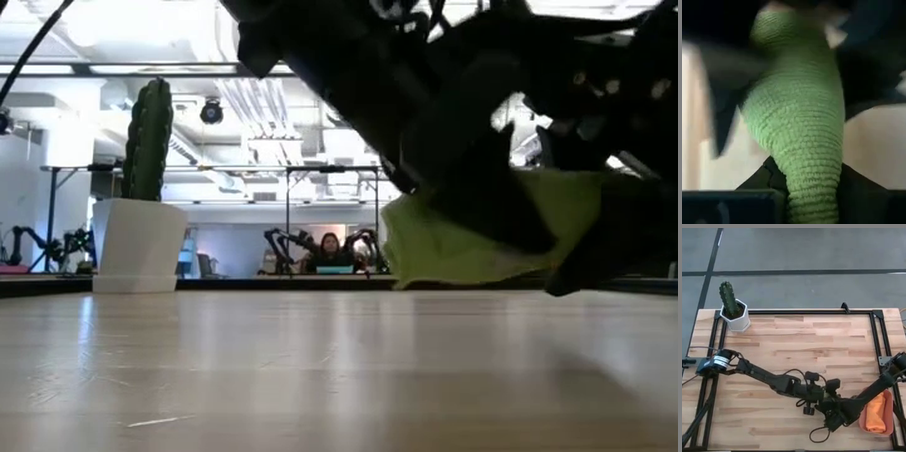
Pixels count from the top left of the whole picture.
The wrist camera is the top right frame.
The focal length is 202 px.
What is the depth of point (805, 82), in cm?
7.7
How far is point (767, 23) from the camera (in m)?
0.081
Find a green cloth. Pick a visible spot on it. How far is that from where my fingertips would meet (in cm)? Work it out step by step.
Where the fingertips would meet: pixel (798, 149), depth ≈ 11.0 cm
Green cloth: pixel (797, 124), depth ≈ 7.2 cm
Forward = object depth − fingertip depth = 7.2 − 11.0 = -3.8 cm
Right of the fingertips ≈ -0.4 cm
Down from the fingertips ≈ -1.5 cm
Total distance = √(forward² + right² + down²) = √((-3.8)² + (-0.4)² + (-1.5)²) = 4.1 cm
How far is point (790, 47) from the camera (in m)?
0.080
